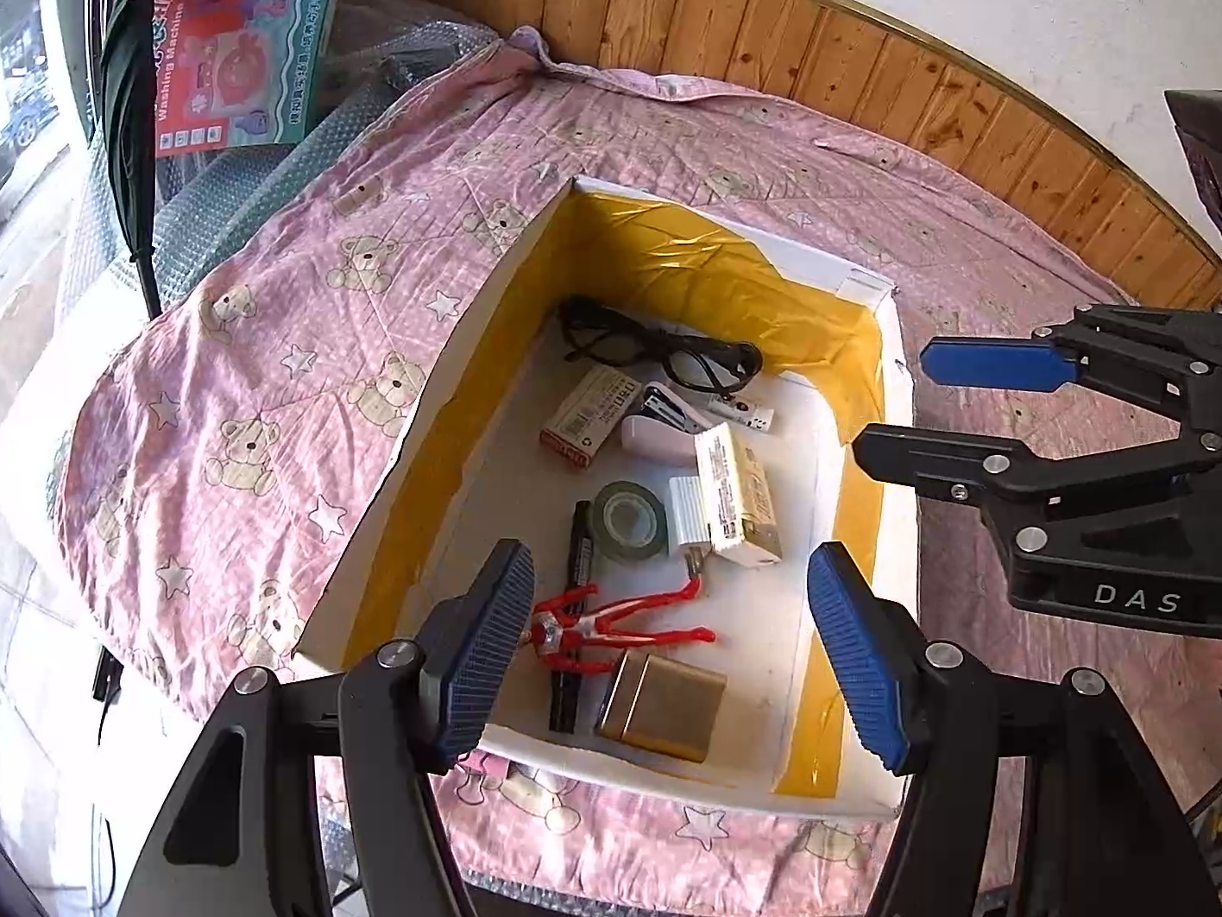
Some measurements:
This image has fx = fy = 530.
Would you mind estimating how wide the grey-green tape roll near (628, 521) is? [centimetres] About 4.7 cm, judging by the image.
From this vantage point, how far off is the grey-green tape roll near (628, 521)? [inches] 12.2 in or so.
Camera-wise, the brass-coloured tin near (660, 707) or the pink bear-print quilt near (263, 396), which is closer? The brass-coloured tin sits closer.
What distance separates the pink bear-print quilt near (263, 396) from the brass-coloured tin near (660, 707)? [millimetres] approx 331 mm
